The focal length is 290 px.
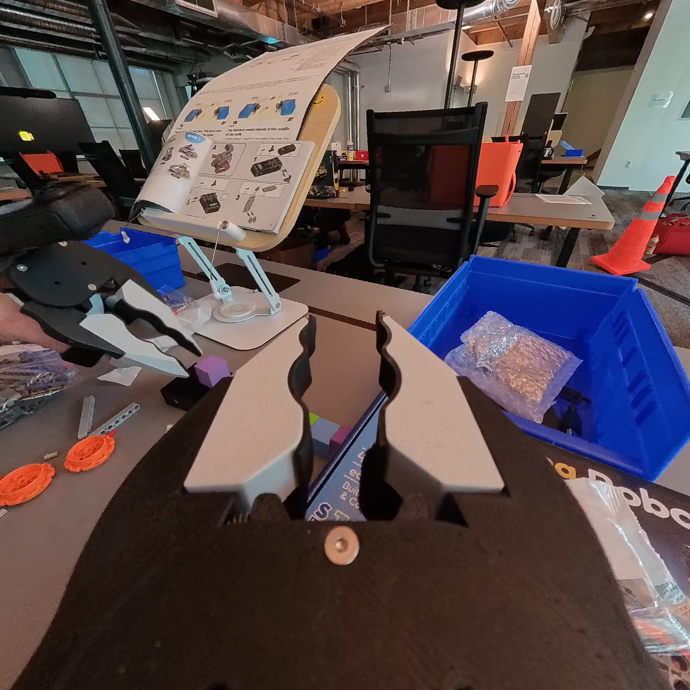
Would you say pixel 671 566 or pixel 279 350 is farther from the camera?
pixel 671 566

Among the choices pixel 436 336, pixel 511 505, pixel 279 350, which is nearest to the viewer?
pixel 511 505

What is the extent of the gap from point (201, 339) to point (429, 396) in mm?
467

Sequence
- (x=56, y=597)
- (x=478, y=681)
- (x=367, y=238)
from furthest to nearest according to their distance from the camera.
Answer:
(x=367, y=238), (x=56, y=597), (x=478, y=681)

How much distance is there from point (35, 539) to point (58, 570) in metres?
0.043

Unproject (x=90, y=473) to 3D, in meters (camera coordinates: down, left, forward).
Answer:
(0.125, 0.246, 0.281)

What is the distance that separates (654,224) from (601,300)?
111.46 inches

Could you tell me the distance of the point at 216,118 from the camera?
0.448 m

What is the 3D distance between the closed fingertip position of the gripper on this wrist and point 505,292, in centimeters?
41.3

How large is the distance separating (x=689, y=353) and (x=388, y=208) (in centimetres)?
121.7

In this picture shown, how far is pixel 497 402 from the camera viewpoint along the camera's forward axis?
31.9 centimetres

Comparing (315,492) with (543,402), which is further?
(543,402)

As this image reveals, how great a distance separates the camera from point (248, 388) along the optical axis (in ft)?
0.287

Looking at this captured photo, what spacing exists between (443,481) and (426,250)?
4.886ft

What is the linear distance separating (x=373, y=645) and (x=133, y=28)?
25.944 ft

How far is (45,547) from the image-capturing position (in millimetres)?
230

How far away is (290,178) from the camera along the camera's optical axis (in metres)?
0.354

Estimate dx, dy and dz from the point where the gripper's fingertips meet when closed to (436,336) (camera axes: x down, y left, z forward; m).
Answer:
(0.004, -0.117, 0.223)

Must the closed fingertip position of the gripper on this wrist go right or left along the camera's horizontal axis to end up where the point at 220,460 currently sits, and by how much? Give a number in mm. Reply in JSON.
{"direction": "left", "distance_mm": 30}

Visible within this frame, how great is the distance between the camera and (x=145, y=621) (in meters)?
0.041

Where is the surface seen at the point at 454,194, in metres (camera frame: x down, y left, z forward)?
(-0.635, -0.463, 1.221)

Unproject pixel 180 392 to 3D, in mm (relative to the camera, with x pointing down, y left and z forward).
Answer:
(55, 191, 336)

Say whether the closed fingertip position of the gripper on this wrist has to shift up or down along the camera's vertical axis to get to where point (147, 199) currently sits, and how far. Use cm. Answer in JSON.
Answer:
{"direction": "up", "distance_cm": 19.0}

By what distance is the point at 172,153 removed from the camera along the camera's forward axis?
16.62 inches

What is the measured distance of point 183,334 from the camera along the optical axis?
0.314 m

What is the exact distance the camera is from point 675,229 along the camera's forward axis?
264.9cm
